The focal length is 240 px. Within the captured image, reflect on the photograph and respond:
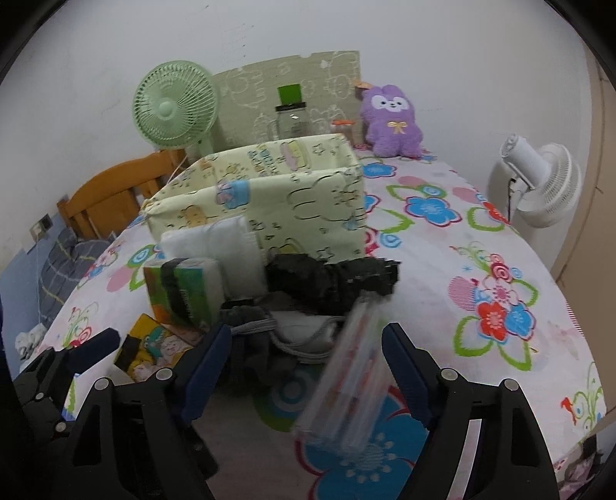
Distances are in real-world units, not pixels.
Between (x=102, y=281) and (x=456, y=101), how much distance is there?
0.92 m

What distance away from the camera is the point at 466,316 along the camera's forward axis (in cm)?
15.6

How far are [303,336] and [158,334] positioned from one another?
10.6cm

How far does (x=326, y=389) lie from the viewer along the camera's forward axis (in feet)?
0.38

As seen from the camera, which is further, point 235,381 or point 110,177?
point 110,177

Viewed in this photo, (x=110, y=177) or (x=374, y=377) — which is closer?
(x=374, y=377)

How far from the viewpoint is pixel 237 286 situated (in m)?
0.18

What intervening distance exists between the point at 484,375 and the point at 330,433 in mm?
114

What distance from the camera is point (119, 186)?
673 mm

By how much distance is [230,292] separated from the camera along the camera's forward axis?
18.3 cm

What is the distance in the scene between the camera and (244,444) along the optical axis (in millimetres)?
112

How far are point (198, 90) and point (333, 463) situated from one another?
57.4 centimetres

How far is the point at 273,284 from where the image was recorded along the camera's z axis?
17.3 cm

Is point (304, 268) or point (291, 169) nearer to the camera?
point (304, 268)

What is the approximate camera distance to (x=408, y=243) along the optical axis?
0.23 m

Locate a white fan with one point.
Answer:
[539, 181]

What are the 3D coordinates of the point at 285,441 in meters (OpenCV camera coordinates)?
(-0.013, 0.107, 0.113)

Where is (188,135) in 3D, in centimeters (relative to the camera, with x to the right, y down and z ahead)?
(-25.8, -27.9, 41.8)
